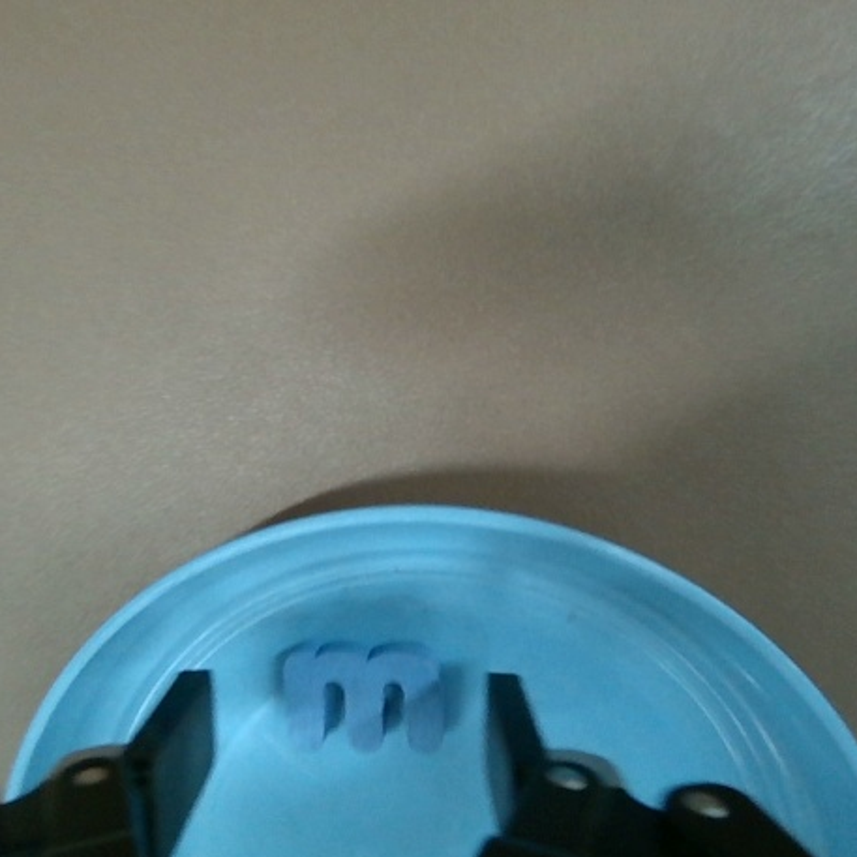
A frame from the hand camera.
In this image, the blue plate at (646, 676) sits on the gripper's right.
